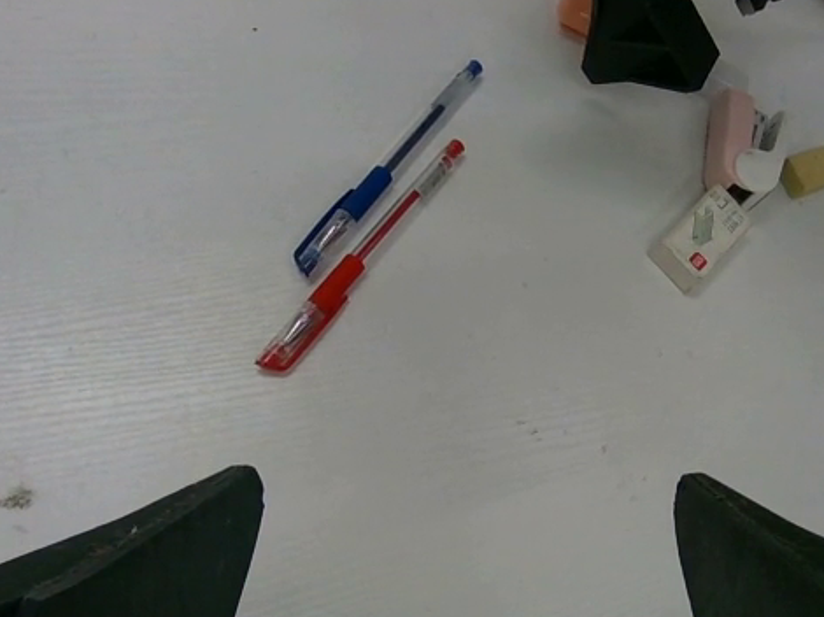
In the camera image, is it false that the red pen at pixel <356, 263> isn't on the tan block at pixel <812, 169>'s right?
No

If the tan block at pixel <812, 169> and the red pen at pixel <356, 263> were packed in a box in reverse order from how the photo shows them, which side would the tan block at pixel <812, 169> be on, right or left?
Left

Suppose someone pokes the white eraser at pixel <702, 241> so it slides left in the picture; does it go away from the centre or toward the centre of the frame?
Toward the centre

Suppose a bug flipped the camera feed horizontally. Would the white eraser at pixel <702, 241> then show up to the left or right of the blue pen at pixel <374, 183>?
Left

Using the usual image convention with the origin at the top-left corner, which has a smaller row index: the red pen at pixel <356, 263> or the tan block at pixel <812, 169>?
The tan block

